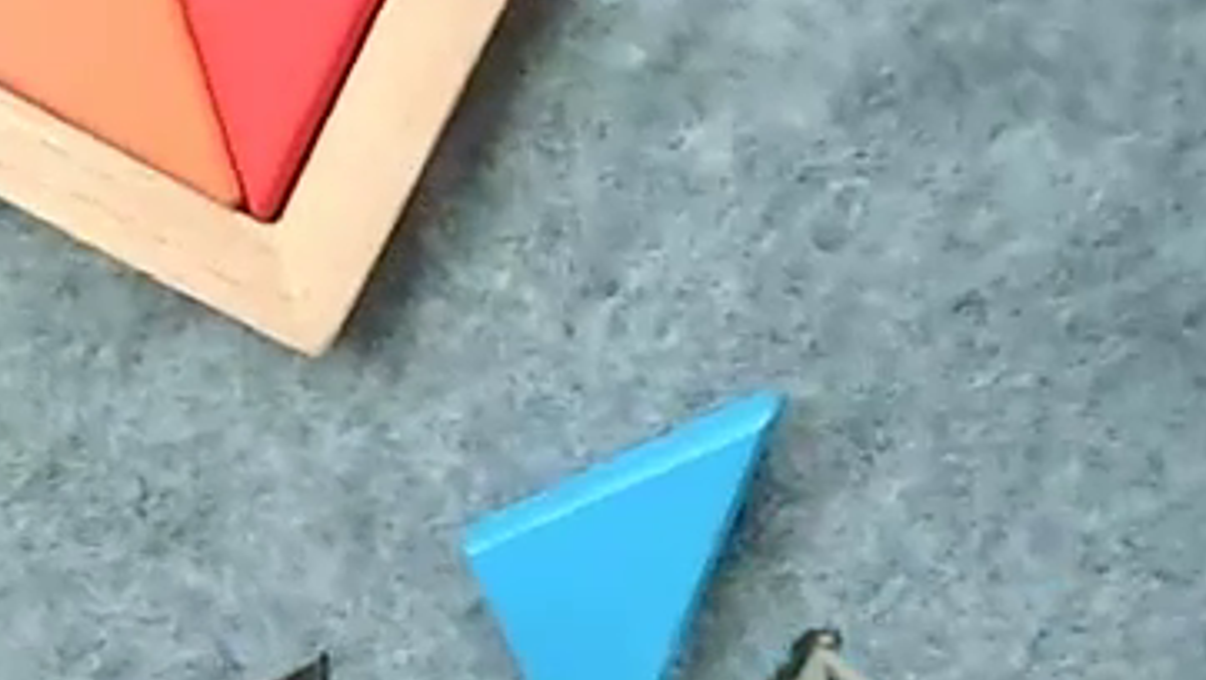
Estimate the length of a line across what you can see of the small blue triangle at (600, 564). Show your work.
Actual span ≈ 2.3 cm
Endpoints: (486, 515), (697, 606)
Apparent span = sqrt((697 - 486)^2 + (606 - 515)^2) = 230 px
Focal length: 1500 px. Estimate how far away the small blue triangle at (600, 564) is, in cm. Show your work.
Depth = focal length * actual span / apparent span = 1500 * 2.3 / 230 = 15.0 cm
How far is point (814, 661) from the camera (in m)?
0.121
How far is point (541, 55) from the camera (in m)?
0.145
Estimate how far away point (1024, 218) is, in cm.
14.5
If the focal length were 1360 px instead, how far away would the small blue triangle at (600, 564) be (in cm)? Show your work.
Depth = focal length * actual span / apparent span = 1360 * 2.3 / 230 = 13.6 cm
